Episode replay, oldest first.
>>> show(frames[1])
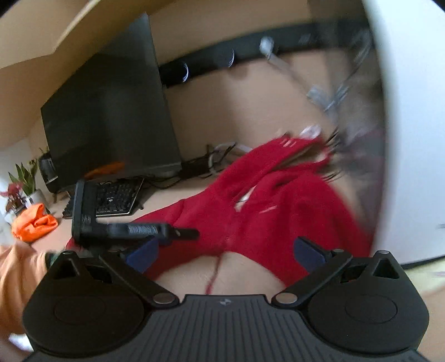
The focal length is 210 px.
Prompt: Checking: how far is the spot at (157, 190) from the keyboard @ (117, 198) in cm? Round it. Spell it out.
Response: Fourteen centimetres.

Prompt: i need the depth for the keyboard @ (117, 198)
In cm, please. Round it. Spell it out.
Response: Fifty-nine centimetres.

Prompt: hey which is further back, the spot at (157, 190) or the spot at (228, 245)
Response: The spot at (157, 190).

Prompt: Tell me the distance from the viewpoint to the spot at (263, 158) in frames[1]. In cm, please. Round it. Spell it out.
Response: Forty-six centimetres.

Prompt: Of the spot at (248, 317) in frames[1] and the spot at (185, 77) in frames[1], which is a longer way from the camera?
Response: The spot at (185, 77) in frames[1].

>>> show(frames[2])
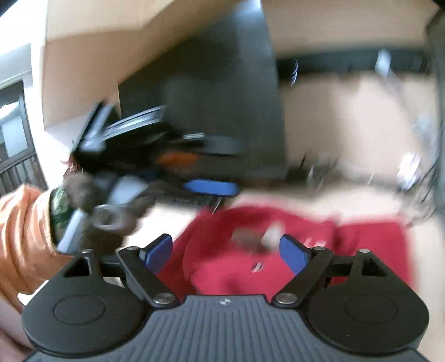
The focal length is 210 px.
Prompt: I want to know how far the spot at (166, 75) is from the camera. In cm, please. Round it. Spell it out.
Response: Fifty-eight centimetres.

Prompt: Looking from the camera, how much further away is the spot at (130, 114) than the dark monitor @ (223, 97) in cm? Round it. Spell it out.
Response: Twenty-nine centimetres.

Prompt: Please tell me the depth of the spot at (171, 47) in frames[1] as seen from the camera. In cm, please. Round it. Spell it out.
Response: Fifty-two centimetres.

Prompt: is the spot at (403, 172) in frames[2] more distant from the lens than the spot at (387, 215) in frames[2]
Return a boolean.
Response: True

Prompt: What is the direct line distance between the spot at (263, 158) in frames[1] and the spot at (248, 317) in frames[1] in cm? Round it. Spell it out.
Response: Forty-three centimetres.

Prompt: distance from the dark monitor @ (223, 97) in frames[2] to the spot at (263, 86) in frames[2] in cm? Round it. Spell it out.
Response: Twelve centimetres.

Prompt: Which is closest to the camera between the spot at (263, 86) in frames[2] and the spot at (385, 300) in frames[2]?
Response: The spot at (385, 300) in frames[2].

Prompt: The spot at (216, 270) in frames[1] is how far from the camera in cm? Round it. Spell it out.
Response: Thirty centimetres.

